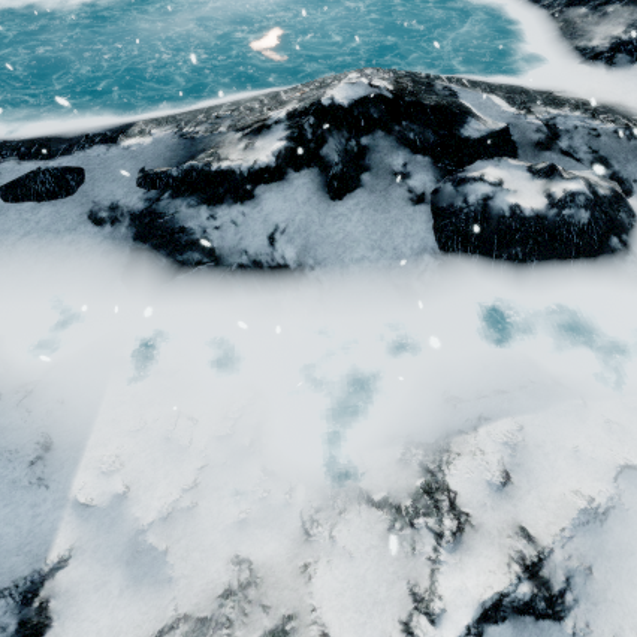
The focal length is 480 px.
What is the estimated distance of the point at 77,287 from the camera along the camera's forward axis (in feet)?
16.2

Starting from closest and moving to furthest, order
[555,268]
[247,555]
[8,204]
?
[247,555], [555,268], [8,204]

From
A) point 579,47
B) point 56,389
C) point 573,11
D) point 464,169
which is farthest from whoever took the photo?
point 573,11

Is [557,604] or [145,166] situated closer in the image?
[557,604]

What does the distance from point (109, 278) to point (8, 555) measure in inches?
98.8

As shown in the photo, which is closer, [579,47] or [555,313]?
[555,313]

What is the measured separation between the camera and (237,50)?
858 cm

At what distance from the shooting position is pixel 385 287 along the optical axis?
181 inches

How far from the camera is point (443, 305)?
452cm

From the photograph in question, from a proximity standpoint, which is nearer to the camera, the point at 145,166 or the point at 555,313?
the point at 555,313

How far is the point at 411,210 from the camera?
4824 millimetres

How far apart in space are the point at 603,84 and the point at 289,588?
784cm

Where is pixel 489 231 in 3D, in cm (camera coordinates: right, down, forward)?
(173, -88, 461)

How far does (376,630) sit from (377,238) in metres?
3.26

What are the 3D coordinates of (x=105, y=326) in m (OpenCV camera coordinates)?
(-1.96, 0.06, 4.70)

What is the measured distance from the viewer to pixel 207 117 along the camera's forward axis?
5.88 meters

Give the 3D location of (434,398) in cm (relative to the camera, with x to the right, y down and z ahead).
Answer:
(97, 65, 388)

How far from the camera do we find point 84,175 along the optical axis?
5.58 meters

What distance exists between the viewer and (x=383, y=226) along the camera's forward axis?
4763mm

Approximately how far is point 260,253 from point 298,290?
0.53 metres

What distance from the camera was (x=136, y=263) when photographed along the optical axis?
16.3ft

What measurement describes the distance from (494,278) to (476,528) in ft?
8.12

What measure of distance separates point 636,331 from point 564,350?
778 mm
